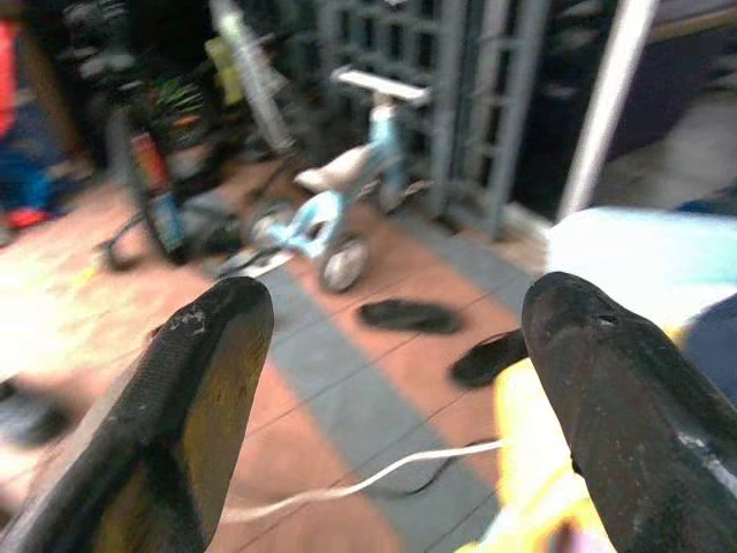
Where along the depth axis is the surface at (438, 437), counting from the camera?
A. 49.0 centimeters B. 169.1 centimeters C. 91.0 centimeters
C. 91.0 centimeters
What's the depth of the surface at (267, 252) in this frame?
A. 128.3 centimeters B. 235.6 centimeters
A. 128.3 centimeters
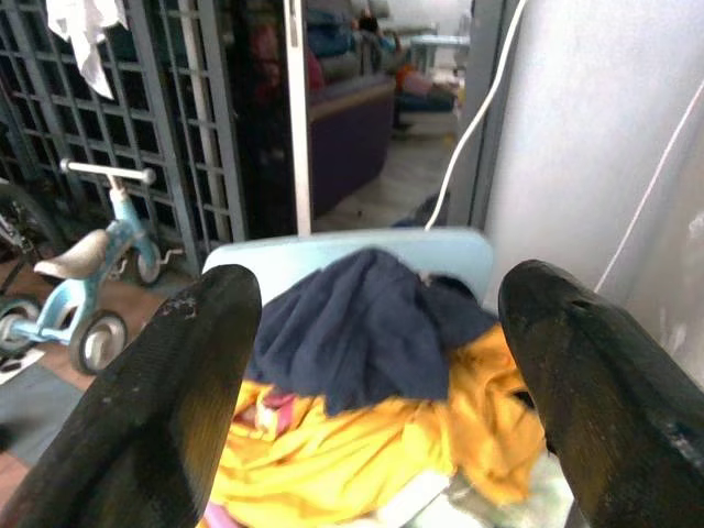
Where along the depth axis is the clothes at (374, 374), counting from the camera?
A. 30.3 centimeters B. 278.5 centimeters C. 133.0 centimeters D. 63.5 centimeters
A. 30.3 centimeters
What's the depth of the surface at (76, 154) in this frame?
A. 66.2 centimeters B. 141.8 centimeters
B. 141.8 centimeters
